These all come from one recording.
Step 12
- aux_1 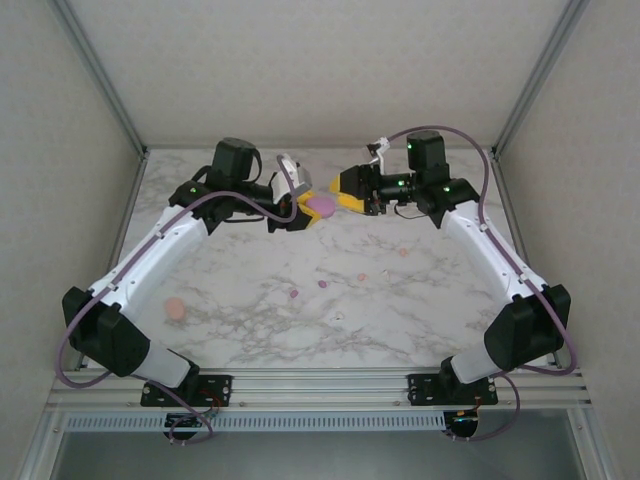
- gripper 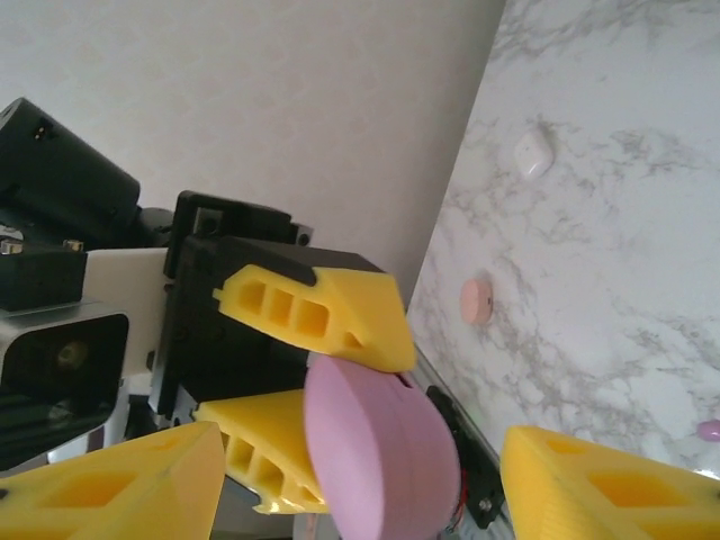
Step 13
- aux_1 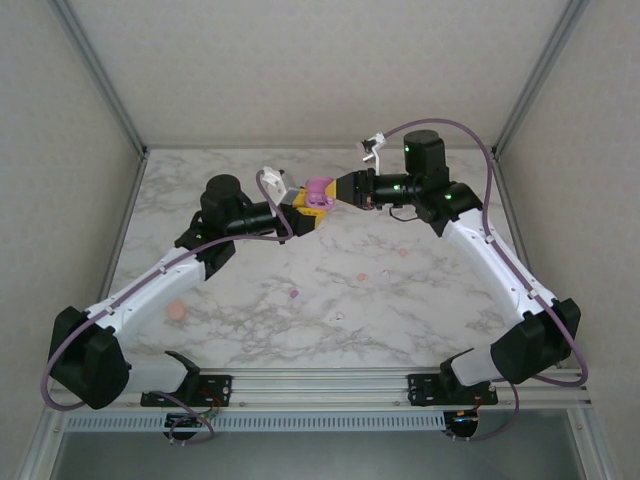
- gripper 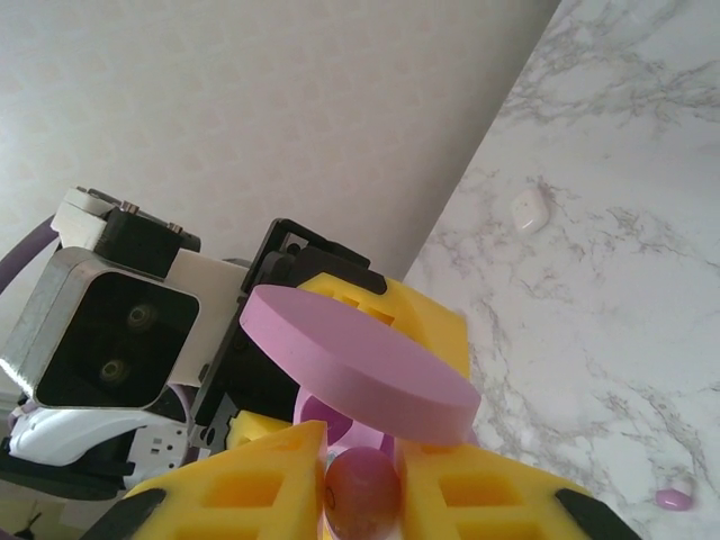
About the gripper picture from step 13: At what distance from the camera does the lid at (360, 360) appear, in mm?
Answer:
76
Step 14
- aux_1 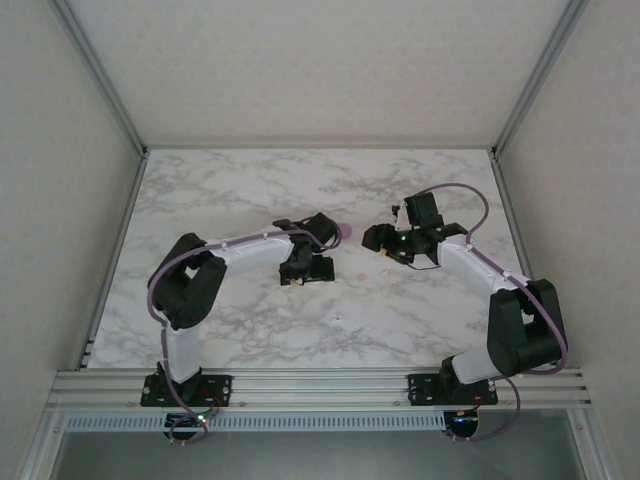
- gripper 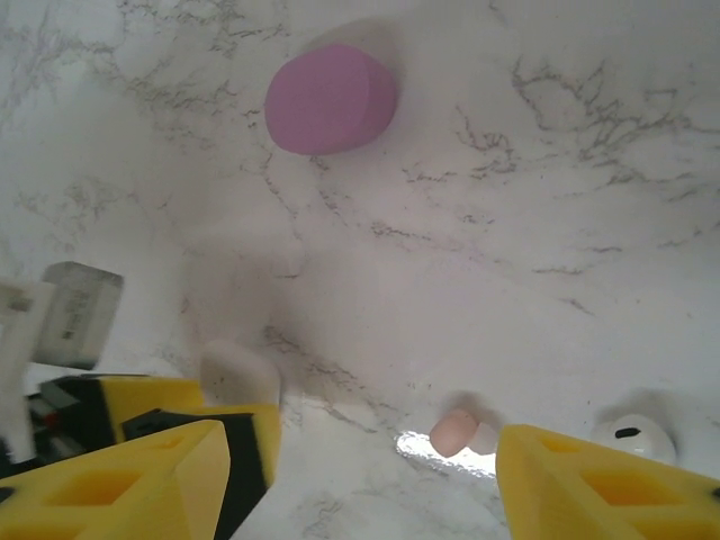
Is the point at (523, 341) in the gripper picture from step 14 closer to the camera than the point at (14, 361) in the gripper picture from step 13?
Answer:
no
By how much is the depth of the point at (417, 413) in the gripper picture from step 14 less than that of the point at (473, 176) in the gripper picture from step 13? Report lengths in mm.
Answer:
491
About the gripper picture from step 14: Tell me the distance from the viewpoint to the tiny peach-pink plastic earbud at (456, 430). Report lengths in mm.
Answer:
175
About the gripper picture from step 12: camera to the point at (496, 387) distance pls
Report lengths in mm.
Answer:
541
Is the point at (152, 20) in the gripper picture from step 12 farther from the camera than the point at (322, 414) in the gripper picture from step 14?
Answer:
yes
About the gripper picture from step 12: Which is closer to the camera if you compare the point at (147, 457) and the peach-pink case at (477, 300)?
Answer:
point at (147, 457)
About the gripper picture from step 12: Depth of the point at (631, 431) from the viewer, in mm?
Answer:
373
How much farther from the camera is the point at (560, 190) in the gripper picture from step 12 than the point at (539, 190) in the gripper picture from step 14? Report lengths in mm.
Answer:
327
